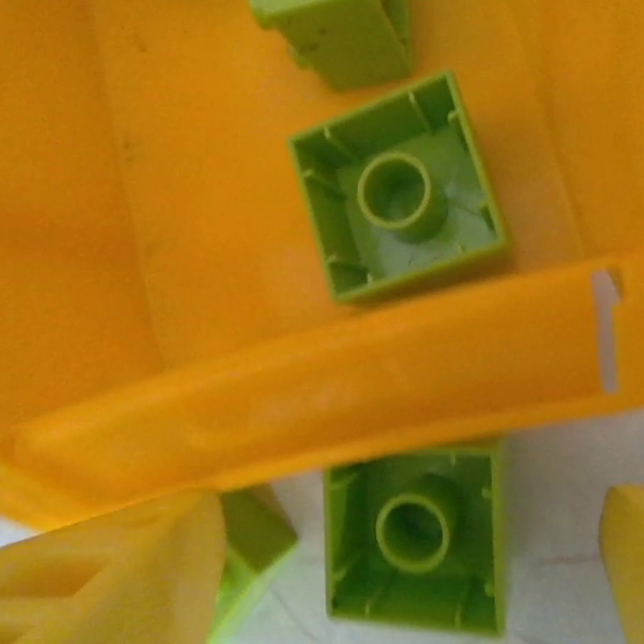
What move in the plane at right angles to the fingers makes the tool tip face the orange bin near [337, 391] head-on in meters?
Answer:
0.011 meters left, 0.026 meters up
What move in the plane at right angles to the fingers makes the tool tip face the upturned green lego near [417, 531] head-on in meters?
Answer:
0.001 meters right, 0.013 meters down
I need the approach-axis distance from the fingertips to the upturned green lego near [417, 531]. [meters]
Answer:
0.008 meters
